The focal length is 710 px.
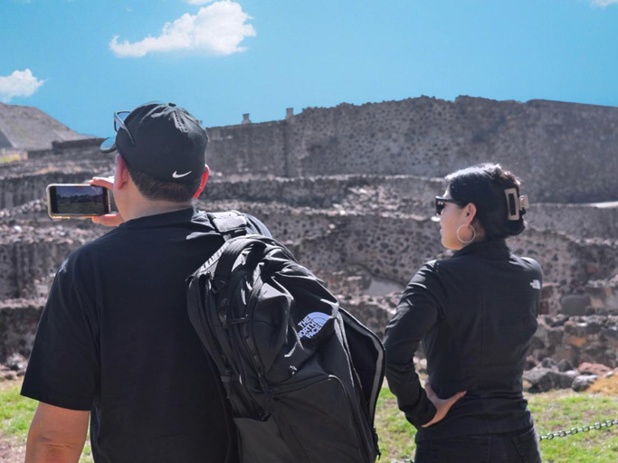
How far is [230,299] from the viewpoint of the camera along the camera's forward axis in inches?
73.4

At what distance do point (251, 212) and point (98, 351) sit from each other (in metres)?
15.0

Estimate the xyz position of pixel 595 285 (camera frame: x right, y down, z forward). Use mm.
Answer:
(4264, 800, 10601)

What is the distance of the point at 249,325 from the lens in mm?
1810

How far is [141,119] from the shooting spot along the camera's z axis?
2163 mm

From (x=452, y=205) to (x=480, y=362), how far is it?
66cm

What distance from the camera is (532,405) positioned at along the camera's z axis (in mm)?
6356

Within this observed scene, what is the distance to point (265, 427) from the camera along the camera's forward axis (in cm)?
183

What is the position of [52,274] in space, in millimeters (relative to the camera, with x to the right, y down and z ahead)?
(-4557, 762, 12665)

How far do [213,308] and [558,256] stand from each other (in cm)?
1253

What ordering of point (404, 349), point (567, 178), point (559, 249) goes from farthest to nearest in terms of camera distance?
point (567, 178), point (559, 249), point (404, 349)

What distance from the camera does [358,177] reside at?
764 inches

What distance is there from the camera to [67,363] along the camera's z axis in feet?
6.40

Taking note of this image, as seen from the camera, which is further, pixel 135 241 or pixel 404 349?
pixel 404 349

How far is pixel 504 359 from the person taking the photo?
2.81 metres

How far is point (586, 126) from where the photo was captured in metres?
27.9

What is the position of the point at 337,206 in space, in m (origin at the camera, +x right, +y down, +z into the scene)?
(0.70, -0.60, 17.28)

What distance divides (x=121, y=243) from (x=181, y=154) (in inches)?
12.7

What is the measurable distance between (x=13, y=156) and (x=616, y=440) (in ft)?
165

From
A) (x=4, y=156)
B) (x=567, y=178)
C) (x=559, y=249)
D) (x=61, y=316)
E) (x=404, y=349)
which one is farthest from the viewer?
(x=4, y=156)

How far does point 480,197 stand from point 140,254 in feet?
4.96

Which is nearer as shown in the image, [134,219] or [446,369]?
[134,219]

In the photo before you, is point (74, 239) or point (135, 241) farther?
point (74, 239)
